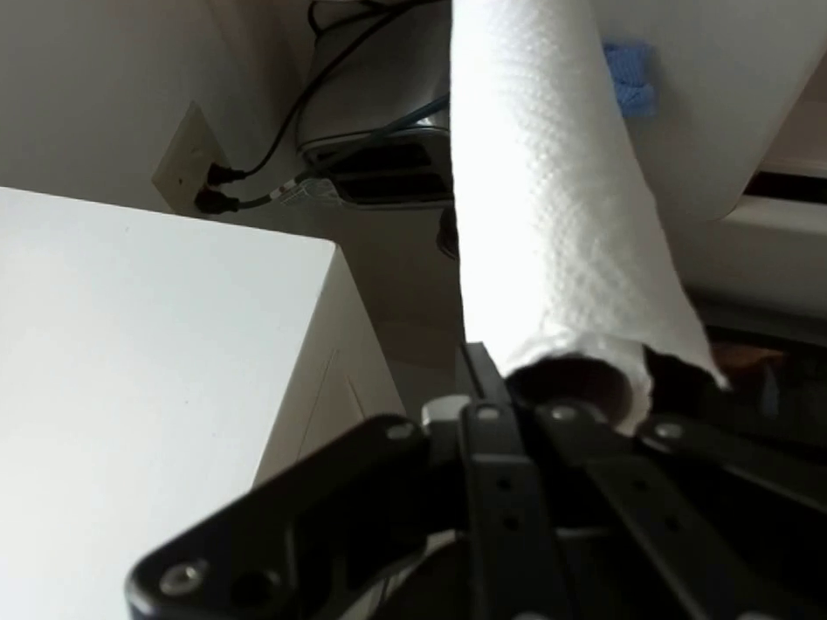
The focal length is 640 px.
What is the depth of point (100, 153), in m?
0.604
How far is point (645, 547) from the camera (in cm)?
8.4
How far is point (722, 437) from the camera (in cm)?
11.8
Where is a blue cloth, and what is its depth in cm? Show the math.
Pixel: (625, 55)
Edges: (627, 44), (634, 116)
Span in the image = sqrt((634 - 627)**2 + (116 - 44)**2) = 72 px
Physical span ~ 7.7 cm
Distance = focal length * physical span / span in the image = 640 * 7.7 / 72 = 68.4 cm
